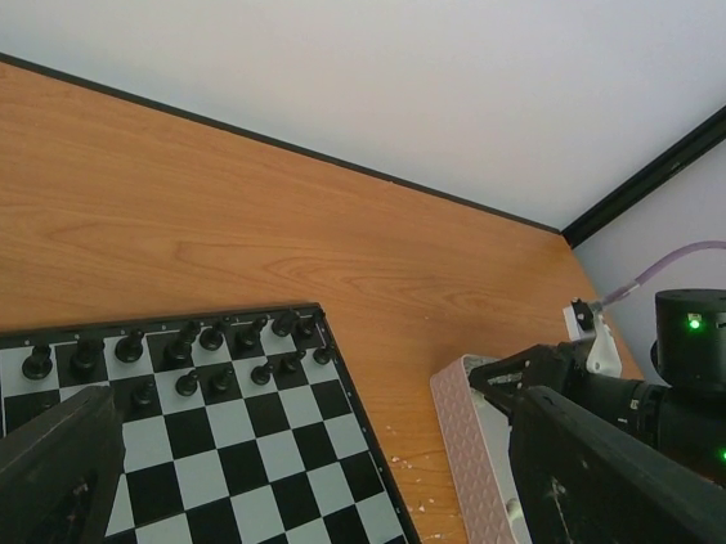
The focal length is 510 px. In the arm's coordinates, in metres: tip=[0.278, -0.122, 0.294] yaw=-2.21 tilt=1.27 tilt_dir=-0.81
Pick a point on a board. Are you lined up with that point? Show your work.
Board: pixel (272, 463)
Where the gripper would land if lowered straight down: below the image
Offset right in the image: about 0.106 m
Offset up in the image: about 0.100 m
Image right, in the arm's axes = (cos(yaw), sin(yaw)) = (cos(-2.21), sin(-2.21)) = (-0.597, -0.803)
Image up, in the arm's axes = (-sin(yaw), cos(yaw)) = (0.803, -0.597)
Move = offset right * image right + offset up * image up = 0.106 * (-0.597, -0.803) + 0.100 * (0.803, -0.597) = (0.017, -0.145) m
Goal = tip + move = (0.278, -0.122) + (0.017, -0.145) = (0.295, -0.267) m
Length of the move = sqrt(0.017^2 + (-0.145)^2) = 0.146 m
Lined up (within 0.02 m)? 0.146 >= 0.02, so no
